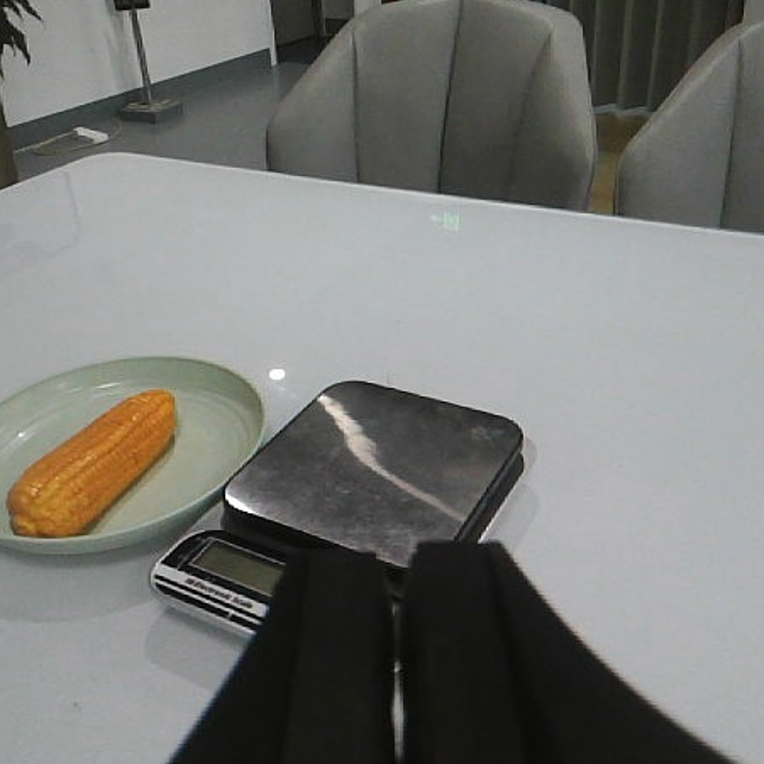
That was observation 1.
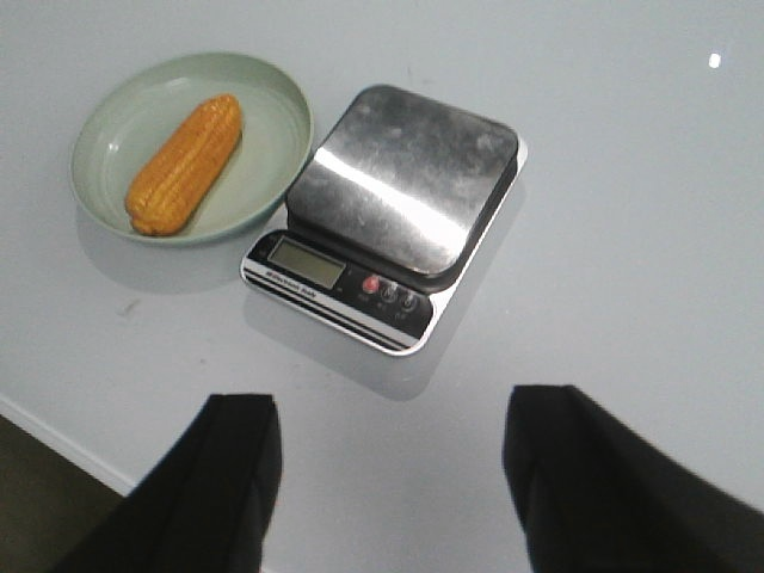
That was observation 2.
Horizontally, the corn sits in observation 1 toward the left.
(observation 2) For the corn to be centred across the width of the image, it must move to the right.
